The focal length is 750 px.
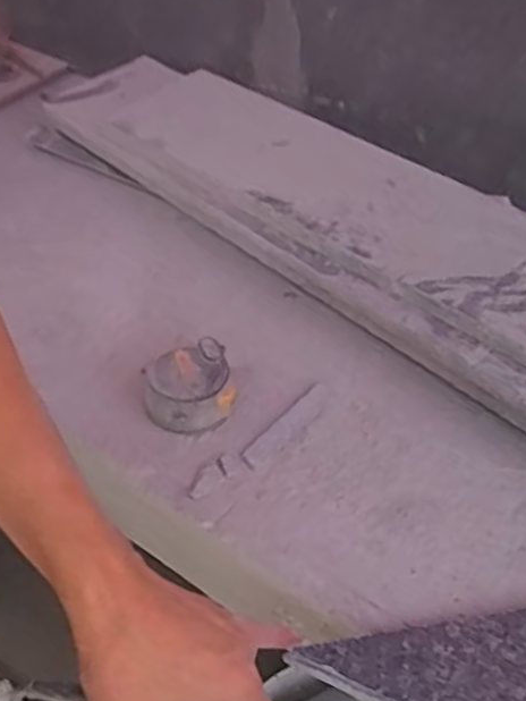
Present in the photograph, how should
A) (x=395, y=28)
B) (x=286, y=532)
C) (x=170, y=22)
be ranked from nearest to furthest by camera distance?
(x=286, y=532)
(x=395, y=28)
(x=170, y=22)

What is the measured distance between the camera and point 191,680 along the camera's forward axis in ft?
1.20

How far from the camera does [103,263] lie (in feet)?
2.57

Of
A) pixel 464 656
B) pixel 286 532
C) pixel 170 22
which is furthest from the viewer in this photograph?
pixel 170 22

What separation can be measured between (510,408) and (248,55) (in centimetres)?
53.6

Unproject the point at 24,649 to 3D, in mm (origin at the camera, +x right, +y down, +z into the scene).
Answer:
(-458, 577, 1395)

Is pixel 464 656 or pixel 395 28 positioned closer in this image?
pixel 464 656

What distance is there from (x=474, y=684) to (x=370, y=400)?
10.28 inches

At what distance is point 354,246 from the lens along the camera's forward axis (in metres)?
0.65

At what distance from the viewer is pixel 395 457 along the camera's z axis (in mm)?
594

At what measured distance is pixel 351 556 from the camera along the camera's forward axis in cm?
53.0

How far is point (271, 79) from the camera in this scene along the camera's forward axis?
886mm

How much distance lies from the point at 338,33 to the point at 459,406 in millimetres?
415

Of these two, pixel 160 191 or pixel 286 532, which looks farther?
pixel 160 191

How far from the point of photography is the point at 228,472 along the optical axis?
582 millimetres

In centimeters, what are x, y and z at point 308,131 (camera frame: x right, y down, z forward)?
(4.8, -22.3, 80.1)

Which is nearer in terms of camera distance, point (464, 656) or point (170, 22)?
point (464, 656)

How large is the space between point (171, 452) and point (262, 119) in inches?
16.25

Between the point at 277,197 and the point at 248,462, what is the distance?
26.5 centimetres

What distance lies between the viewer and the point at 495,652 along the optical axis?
0.45m

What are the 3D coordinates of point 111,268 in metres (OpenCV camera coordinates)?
(-0.152, -0.079, 0.774)

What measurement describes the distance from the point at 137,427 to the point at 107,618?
0.27 m

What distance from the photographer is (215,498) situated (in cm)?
56.7
